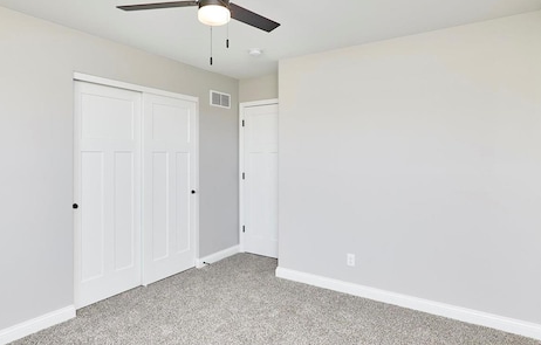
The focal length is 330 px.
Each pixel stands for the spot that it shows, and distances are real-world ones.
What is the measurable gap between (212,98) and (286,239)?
198 centimetres

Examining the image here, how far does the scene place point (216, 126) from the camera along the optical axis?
4.30 m

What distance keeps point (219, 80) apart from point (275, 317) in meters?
2.93

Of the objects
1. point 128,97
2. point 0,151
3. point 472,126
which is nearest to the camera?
point 0,151

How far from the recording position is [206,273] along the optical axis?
3862 millimetres

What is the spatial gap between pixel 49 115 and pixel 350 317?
2.98 metres

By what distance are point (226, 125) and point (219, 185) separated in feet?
2.65

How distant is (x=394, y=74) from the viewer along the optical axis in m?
3.09

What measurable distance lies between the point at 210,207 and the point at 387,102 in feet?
7.95

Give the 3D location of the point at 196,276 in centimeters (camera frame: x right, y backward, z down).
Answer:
(-84, -374, 116)

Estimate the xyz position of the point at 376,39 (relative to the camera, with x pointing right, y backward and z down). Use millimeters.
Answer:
(972, -3079, -1233)

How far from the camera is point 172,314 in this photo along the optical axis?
286 centimetres

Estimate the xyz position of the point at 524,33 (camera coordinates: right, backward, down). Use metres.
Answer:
(1.90, -2.55, -1.05)

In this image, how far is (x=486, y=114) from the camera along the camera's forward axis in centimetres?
270

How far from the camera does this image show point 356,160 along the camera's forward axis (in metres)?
3.31

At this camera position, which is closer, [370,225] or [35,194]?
[35,194]

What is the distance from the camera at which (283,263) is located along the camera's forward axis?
3773mm

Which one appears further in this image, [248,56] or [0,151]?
[248,56]

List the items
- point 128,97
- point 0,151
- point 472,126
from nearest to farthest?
point 0,151 → point 472,126 → point 128,97

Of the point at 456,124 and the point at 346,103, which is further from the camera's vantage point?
the point at 346,103

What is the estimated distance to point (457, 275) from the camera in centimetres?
287

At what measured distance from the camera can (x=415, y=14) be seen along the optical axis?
2555 mm

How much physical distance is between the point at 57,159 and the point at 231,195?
7.42ft
